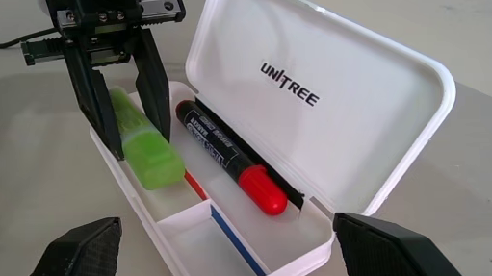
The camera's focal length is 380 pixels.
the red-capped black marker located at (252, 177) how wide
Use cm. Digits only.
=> 1.6
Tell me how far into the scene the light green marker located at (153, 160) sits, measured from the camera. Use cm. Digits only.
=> 21.7
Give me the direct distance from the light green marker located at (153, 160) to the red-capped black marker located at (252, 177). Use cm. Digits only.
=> 6.4
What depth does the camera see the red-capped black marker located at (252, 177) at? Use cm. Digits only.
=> 23.9
